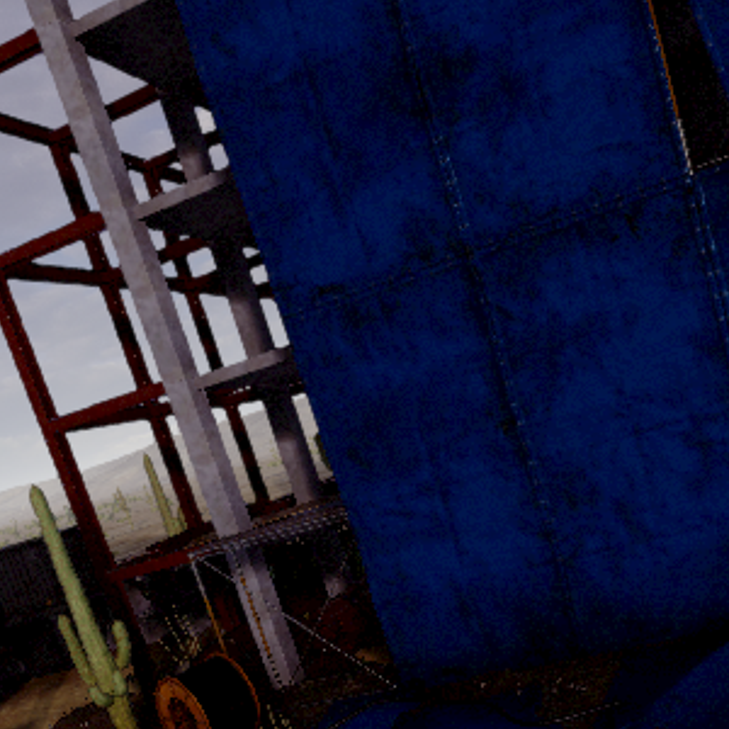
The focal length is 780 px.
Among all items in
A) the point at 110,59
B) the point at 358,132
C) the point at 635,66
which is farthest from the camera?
the point at 110,59

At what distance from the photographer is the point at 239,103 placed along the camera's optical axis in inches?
643

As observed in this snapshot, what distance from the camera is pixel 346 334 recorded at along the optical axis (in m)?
15.7

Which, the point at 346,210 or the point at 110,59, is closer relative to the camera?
the point at 346,210

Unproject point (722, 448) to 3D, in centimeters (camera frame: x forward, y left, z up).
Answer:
(1299, -639, -145)

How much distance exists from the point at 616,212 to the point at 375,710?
32.9 feet

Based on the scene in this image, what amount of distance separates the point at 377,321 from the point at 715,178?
21.4 feet

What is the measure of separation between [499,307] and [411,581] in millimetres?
5724

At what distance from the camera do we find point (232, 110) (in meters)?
16.4

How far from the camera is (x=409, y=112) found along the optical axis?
15.0 metres

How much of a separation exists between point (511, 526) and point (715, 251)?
614 centimetres

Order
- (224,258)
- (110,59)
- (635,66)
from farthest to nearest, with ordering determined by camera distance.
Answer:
(224,258) → (110,59) → (635,66)

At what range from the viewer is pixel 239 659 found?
20664 mm

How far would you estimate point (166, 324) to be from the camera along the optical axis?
1938 cm

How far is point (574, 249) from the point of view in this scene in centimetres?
1395

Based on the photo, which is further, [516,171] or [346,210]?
[346,210]

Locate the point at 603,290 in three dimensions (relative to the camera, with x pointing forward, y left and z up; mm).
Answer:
(13759, -4289, 1280)

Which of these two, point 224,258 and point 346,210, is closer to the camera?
point 346,210

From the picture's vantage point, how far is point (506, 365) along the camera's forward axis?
47.5 ft

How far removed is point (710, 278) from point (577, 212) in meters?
2.59

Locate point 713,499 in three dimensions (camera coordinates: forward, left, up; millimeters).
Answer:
(13068, -6303, -2394)

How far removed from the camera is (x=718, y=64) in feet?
41.6

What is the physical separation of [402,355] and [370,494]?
285 centimetres
